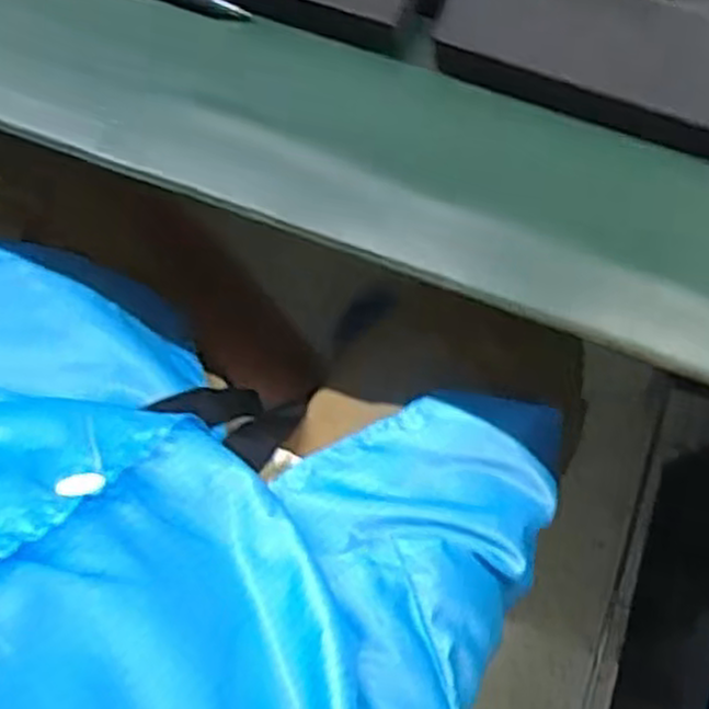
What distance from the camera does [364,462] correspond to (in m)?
0.496

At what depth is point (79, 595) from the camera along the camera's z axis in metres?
0.328

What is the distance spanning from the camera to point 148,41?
42.4cm

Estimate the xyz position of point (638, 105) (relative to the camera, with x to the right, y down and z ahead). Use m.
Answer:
(0.131, -0.115, 0.364)

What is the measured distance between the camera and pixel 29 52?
0.430 metres

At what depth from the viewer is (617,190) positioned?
1.234 feet

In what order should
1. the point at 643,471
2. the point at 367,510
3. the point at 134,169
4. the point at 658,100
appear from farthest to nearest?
the point at 643,471, the point at 367,510, the point at 134,169, the point at 658,100

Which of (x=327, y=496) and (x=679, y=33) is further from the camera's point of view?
(x=327, y=496)

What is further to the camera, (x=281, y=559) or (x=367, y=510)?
(x=367, y=510)

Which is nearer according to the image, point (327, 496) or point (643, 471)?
point (327, 496)

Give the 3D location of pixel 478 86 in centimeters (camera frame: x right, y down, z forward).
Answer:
(6.3, -13.4, 40.1)

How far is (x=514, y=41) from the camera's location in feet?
1.226

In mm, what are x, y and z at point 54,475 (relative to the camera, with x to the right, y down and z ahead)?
(-131, 52, 392)

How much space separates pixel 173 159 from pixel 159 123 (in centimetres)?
2.1

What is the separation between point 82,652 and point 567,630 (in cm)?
77.2

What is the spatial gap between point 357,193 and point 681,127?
15.4 centimetres

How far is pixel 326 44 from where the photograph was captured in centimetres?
41.7

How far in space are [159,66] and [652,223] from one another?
253mm

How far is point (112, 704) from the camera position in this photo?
0.990 feet

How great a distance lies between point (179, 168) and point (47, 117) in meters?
0.074

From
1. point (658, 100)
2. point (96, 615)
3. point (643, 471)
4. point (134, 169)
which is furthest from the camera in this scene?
point (643, 471)

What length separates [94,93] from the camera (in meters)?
0.417

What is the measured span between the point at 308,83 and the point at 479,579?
30.6cm
